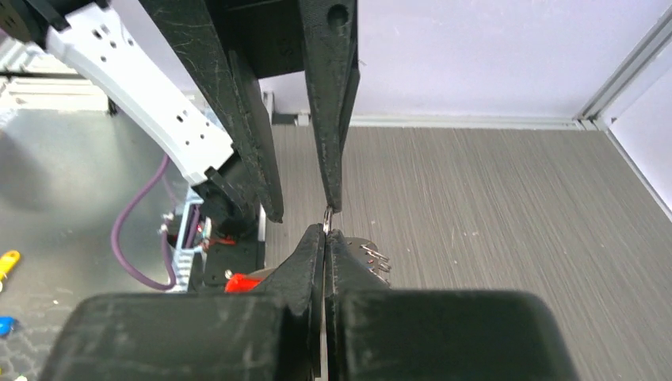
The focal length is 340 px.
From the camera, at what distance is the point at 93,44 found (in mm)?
327

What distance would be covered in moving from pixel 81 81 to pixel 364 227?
0.64 metres

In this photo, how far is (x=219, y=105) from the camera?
13.0 centimetres

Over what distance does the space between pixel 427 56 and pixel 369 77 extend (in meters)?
0.12

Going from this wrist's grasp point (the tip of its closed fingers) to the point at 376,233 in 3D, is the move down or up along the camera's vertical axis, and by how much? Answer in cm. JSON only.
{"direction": "down", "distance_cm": 4.3}

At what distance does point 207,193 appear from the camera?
40.6 cm

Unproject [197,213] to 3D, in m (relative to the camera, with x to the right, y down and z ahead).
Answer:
(-0.208, 0.030, 0.530)

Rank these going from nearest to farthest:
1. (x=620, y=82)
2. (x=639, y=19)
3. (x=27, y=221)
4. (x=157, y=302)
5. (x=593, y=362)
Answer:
1. (x=157, y=302)
2. (x=593, y=362)
3. (x=27, y=221)
4. (x=639, y=19)
5. (x=620, y=82)

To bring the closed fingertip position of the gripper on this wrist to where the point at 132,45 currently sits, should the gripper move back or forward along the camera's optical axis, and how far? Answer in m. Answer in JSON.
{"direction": "forward", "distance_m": 0.206}

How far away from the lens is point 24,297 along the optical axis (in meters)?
0.44

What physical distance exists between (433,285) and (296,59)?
41.2 centimetres

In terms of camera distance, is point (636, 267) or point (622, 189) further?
point (622, 189)

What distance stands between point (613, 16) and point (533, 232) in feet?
1.38

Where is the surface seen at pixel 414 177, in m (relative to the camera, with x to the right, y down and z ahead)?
(0.146, -0.031, 0.609)

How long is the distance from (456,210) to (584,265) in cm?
21.0

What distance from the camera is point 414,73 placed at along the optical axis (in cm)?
68.1

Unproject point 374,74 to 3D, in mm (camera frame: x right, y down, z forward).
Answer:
(84, -238, 677)

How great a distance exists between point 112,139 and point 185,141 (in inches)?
12.65

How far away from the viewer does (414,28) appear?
0.61m

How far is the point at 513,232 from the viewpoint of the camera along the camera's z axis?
55.6 centimetres

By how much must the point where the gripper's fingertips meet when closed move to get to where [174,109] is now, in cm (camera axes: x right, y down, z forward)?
(-17.0, -11.2, 22.6)

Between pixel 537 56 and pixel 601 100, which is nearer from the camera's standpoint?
pixel 537 56

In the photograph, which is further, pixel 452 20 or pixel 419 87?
pixel 419 87

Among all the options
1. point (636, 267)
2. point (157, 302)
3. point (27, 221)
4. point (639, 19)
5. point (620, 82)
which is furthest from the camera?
point (620, 82)

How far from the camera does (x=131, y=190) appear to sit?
1.786ft

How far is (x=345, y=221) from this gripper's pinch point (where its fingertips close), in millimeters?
395

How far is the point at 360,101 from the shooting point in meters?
0.73
